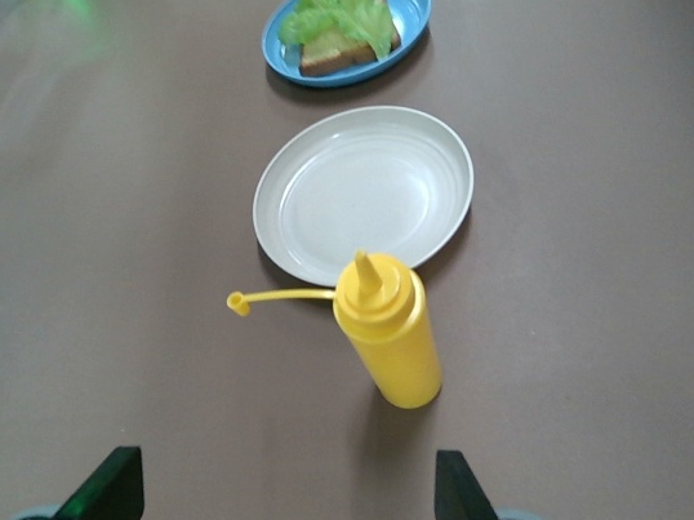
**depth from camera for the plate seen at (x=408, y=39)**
56.1 cm

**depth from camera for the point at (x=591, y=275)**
37.6 cm

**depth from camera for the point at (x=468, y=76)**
51.9 cm

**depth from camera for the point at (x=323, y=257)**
43.2 cm

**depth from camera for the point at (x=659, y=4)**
50.8 cm

